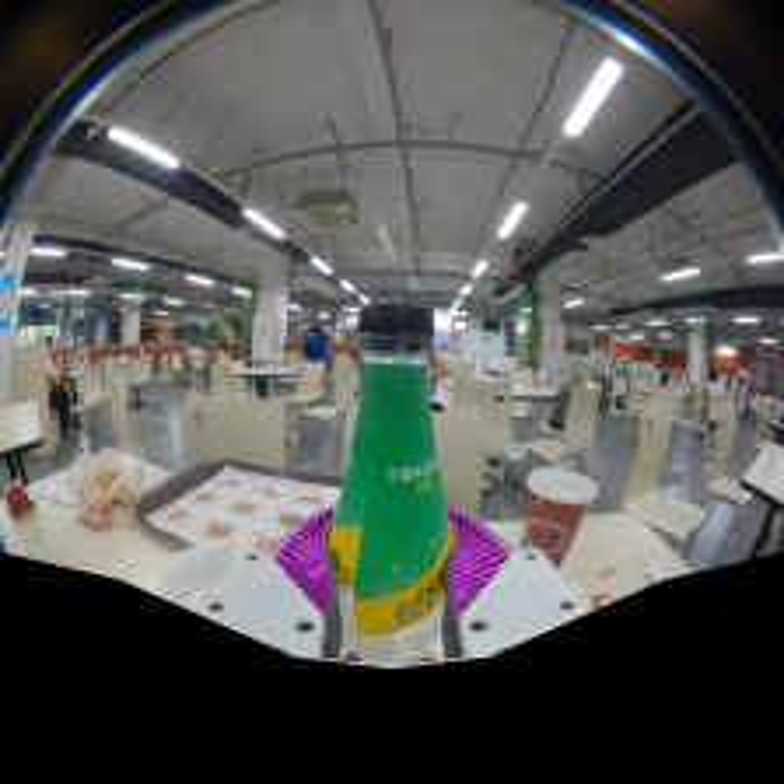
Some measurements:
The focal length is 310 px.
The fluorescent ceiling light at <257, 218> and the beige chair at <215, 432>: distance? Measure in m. 3.845 metres.
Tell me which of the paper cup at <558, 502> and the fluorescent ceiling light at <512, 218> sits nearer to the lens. The paper cup.
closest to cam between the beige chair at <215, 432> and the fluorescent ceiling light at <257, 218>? The beige chair.
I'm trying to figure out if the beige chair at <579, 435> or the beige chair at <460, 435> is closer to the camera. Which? The beige chair at <460, 435>.
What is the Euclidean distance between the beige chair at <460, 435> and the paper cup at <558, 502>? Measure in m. 0.458 metres.
